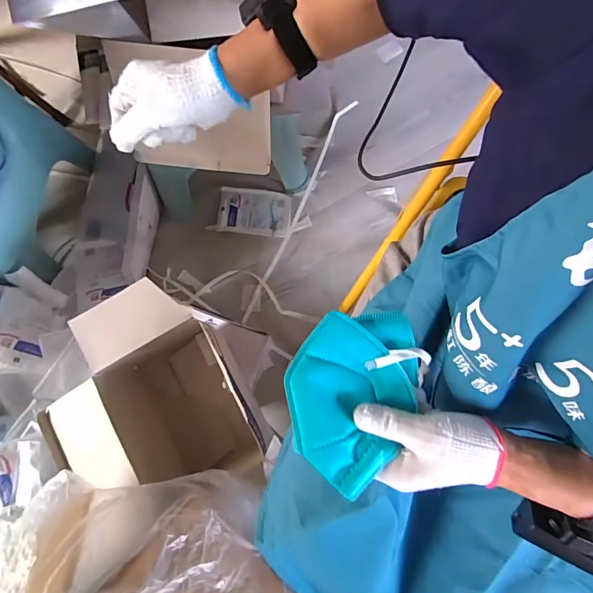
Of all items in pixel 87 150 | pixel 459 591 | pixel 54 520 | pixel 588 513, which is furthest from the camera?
pixel 87 150

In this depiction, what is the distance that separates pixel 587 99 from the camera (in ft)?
0.660

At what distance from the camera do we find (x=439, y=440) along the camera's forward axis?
304 millimetres

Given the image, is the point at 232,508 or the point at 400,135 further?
the point at 400,135

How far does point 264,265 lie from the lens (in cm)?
108.3

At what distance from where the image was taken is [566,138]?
21.8 cm

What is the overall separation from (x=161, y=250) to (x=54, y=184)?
0.363m

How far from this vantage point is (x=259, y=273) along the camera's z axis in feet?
3.546

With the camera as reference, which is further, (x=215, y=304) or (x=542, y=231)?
(x=215, y=304)

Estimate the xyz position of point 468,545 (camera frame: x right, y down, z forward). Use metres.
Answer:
(0.196, 0.282, 0.459)

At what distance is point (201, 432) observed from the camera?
0.808 m

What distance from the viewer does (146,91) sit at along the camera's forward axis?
402mm

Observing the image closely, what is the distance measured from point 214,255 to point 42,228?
0.459 m

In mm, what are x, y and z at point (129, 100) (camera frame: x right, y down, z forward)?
(-174, -204, 420)

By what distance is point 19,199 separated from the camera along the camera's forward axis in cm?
82.5

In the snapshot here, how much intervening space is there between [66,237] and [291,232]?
0.606 metres

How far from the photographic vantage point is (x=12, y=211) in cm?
81.0

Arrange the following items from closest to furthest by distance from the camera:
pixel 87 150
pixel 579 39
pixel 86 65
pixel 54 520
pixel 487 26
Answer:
pixel 579 39
pixel 487 26
pixel 54 520
pixel 86 65
pixel 87 150

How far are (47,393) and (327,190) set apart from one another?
827mm

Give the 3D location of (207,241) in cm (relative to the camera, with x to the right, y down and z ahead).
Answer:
(-23.6, -14.6, 107.4)

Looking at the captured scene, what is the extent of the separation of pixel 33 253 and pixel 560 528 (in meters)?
0.987

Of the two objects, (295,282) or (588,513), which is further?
(295,282)

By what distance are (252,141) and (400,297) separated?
42.9cm
